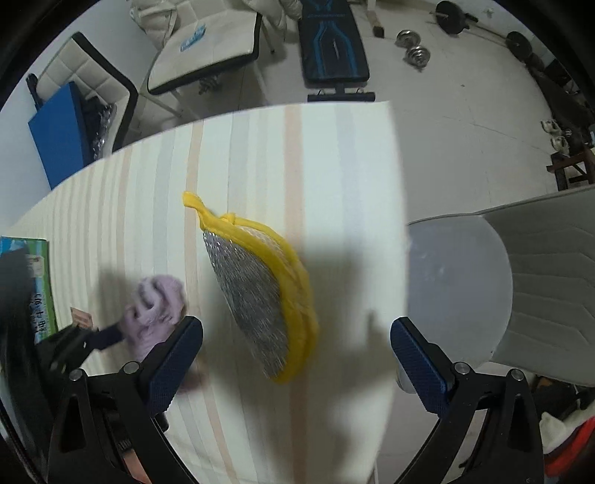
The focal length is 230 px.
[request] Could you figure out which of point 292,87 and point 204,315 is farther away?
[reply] The farther one is point 292,87.
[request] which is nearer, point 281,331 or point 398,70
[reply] Point 281,331 is closer to the camera.
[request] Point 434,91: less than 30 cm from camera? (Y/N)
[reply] N
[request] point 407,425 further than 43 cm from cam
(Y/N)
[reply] Y
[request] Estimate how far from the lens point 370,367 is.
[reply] 14.7 cm.
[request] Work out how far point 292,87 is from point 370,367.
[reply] About 112.6 cm, straight-line.
